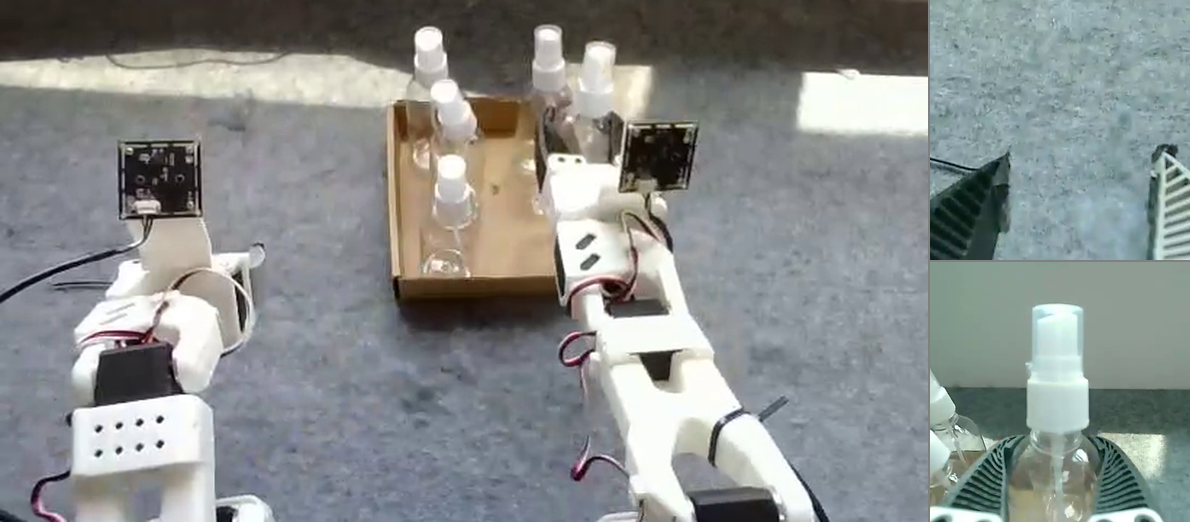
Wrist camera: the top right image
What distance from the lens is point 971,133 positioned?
22.2cm

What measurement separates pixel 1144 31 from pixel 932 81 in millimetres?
106

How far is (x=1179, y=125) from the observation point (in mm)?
218

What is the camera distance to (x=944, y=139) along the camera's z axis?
222 millimetres

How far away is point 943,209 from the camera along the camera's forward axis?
0.110 metres

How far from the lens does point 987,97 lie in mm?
226

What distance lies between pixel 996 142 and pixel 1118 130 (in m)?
0.056

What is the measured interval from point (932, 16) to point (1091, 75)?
8.8 centimetres

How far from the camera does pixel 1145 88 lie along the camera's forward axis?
8.80 inches

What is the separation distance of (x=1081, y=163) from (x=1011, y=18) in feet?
0.267

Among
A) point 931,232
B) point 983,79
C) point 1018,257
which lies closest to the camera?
point 931,232

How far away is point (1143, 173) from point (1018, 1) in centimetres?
10.5

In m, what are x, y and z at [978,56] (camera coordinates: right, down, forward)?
(-0.041, -0.037, 0.232)

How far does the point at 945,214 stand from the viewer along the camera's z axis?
0.109 meters

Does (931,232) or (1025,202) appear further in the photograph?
(1025,202)

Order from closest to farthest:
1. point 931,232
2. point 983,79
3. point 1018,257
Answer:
1. point 931,232
2. point 1018,257
3. point 983,79

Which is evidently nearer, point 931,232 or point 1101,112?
point 931,232

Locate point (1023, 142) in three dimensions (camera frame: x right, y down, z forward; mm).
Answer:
(-17, 6, 220)

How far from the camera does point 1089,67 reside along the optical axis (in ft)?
0.746

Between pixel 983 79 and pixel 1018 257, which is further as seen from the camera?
pixel 983 79

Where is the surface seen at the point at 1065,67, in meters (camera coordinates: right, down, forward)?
(0.003, -0.030, 0.228)

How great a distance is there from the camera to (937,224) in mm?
105
